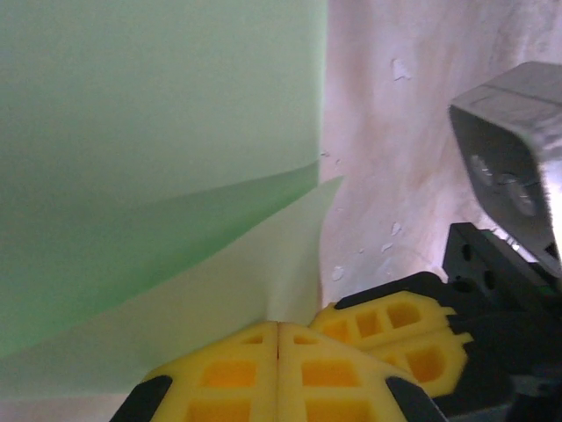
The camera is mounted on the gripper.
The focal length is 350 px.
move to the paper seen at <260, 279> in tool frame	Left: 0.5 cm, up: 1.2 cm, forward: 1.1 cm
approach-axis distance from the jaw tips to the small white fleck seen at <338, 270>	4.2 cm
sideways move to the small white fleck seen at <338, 270>	Right: 2.3 cm
